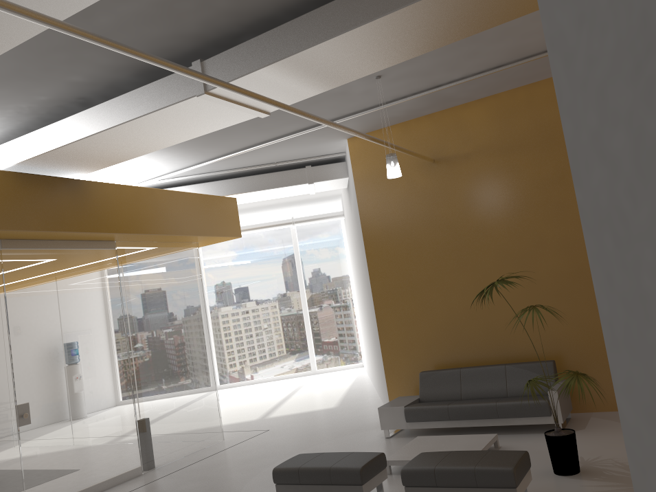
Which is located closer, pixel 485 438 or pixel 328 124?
pixel 328 124

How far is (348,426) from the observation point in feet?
31.3

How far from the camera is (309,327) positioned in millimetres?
17509

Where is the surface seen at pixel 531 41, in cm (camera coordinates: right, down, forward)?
(230, -232, 687)

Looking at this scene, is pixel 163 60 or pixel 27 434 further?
pixel 27 434

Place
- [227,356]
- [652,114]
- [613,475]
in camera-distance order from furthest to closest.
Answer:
[227,356] → [613,475] → [652,114]

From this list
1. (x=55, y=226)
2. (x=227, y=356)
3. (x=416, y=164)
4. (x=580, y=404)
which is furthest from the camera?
(x=227, y=356)

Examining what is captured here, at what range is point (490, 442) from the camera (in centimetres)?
679

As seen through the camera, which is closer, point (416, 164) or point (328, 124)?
point (328, 124)

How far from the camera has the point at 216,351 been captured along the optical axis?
17.5 metres

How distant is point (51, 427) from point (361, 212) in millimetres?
5261

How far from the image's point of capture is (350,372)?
16.7 meters

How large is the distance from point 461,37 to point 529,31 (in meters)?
1.65

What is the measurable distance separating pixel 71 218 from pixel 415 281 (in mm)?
4888

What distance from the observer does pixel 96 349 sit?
820cm

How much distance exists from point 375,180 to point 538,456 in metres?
4.75

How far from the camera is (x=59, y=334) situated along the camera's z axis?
777 cm

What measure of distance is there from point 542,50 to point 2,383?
24.3 ft

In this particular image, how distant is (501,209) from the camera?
8582mm

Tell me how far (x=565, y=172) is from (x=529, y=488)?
14.2ft

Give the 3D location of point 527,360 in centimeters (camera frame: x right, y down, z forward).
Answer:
(275, 158, 840)

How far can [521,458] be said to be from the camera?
5.11 meters

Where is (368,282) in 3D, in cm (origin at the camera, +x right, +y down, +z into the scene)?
(66, 59, 996)
